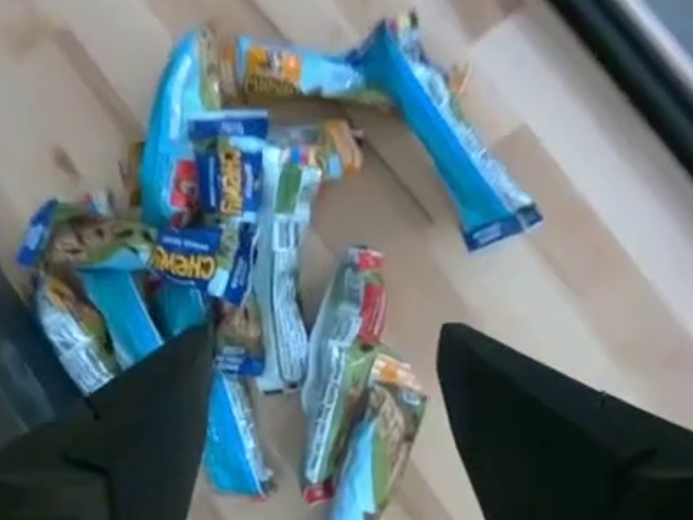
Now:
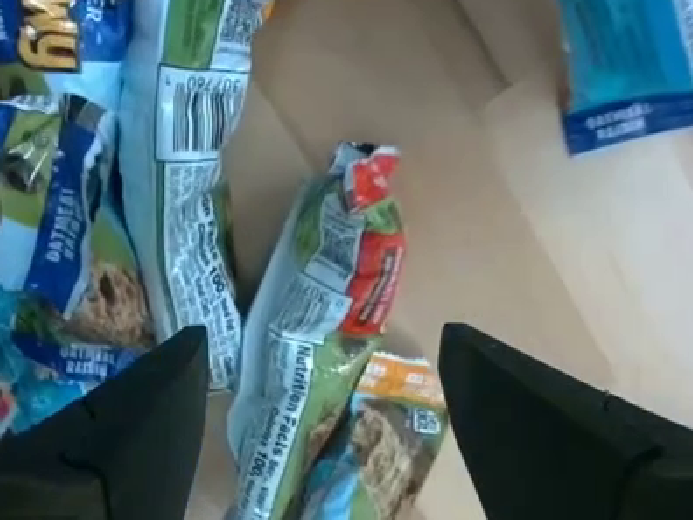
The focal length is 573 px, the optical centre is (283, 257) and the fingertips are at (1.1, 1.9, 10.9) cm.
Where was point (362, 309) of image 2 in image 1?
[368, 323]
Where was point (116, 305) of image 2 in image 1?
[249, 324]
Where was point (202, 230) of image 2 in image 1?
[288, 289]
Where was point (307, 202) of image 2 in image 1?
[337, 275]
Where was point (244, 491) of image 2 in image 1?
[312, 428]
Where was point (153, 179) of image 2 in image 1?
[269, 259]
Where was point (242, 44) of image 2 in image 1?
[306, 204]
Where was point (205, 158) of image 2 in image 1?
[291, 252]
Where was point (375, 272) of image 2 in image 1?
[372, 303]
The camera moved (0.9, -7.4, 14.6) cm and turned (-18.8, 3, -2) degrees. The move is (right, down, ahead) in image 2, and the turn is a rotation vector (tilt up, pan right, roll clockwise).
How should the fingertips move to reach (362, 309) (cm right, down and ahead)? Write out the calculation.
Same point in image 1: (368, 323)
Lens distortion: small
With the camera's turn undone = (368, 323) rotated by (18.8, -3, 2) degrees = (339, 135)
Parallax in y = 135 - 309 = -174 px
Pixels from centre = 135 - 257 = -122 px
Depth = (focal length * move down - pixels from centre * move ahead) / parallax = (573 * (-7.4) - (-122) * 14.6) / (-174) = (-4240.2 - (-1781.2)) / (-174) = -2459 / (-174) = 14.1 cm
Right of the camera = (x - centre x) * depth / focal length = (362 - 283) * 14.1 / 573 = 1.9 cm
Down from the camera = (y - centre y) * depth / focal length = (309 - 257) * 14.1 / 573 = 1.3 cm
From the fingertips = (right, down, depth) - fingertips = (1.9, 1.3, 14.1) - (1.1, 1.9, 10.9) = (0.8, -0.6, 3.2) cm
Between the fingers? no
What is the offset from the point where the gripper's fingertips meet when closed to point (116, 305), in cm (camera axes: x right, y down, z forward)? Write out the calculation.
Same point in image 1: (249, 324)
Lens distortion: small
With the camera's turn undone = (249, 324) rotated by (18.8, -3, 2) degrees = (219, 132)
Parallax in y = 132 - 305 = -173 px
Pixels from centre = 132 - 257 = -125 px
Depth = (focal length * move down - pixels from centre * move ahead) / parallax = (573 * (-7.4) - (-125) * 14.6) / (-173) = (-4240.2 - (-1825)) / (-173) = -2415.2 / (-173) = 14.0 cm
Right of the camera = (x - centre x) * depth / focal length = (116 - 283) * 14.0 / 573 = -4.1 cm
Down from the camera = (y - centre y) * depth / focal length = (305 - 257) * 14.0 / 573 = 1.2 cm
From the fingertips = (right, down, depth) - fingertips = (-4.1, 1.2, 14.0) - (1.1, 1.9, 10.9) = (-5.2, -0.7, 3.1) cm
Between the fingers? no
